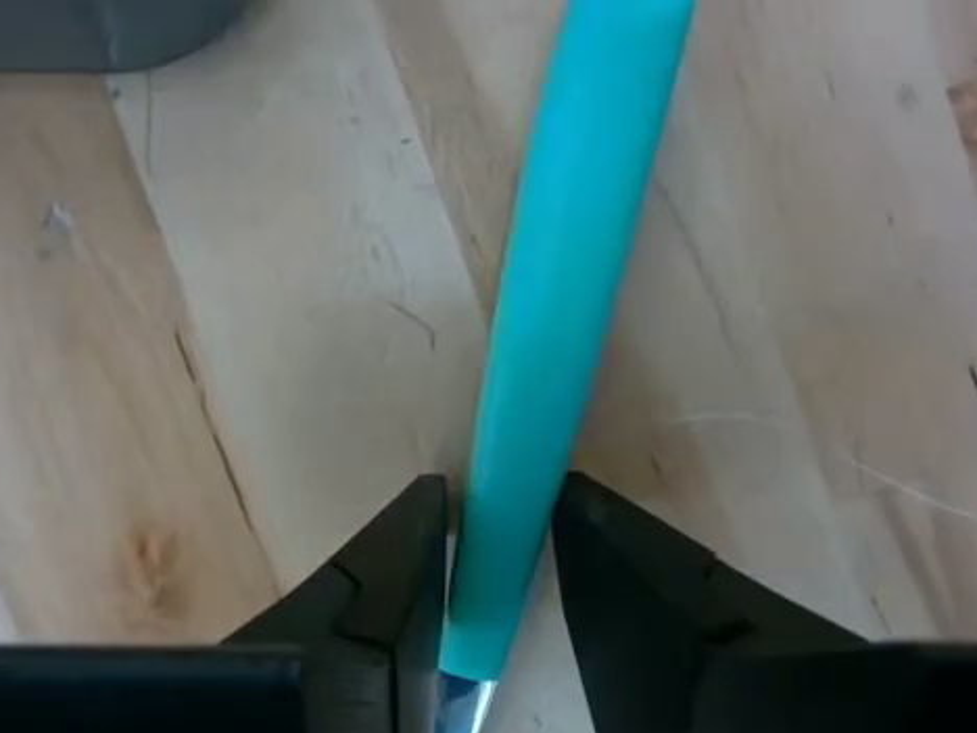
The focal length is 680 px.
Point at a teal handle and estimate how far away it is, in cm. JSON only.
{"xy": [623, 34], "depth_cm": 8.6}
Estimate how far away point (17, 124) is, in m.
0.10
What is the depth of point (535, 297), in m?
0.09
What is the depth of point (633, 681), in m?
0.07
